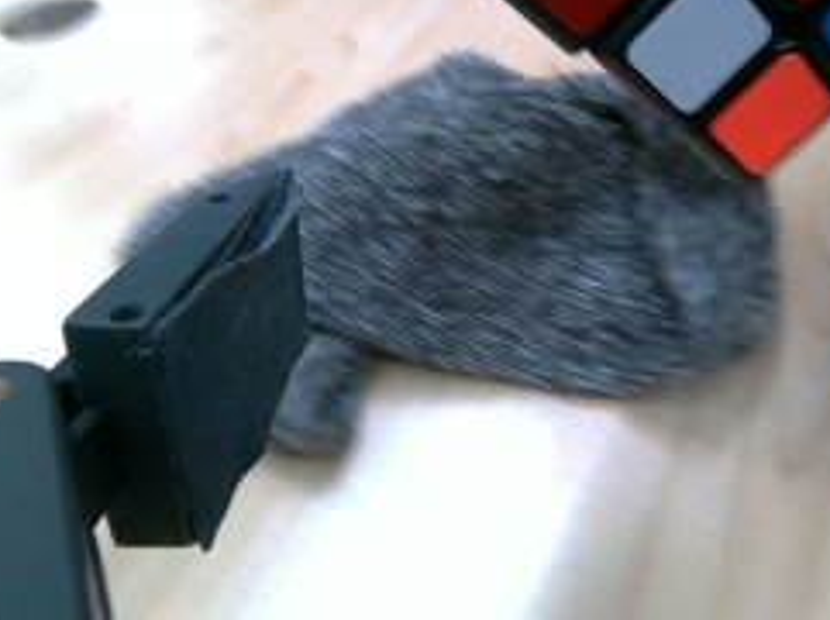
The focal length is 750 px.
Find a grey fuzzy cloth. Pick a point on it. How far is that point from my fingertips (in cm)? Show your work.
Where the fingertips would meet: at (577, 249), depth ≈ 11.2 cm
Grey fuzzy cloth: at (521, 242), depth ≈ 19.4 cm
Forward = object depth - fingertip depth = 19.4 - 11.2 = 8.2 cm
Right of the fingertips ≈ -0.6 cm
Down from the fingertips ≈ 0.3 cm
Distance = √(forward² + right² + down²) = √(8.2² + (-0.6)² + 0.3²) = 8.2 cm
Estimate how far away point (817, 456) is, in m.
0.182
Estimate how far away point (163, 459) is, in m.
0.069
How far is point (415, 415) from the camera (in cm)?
19.5
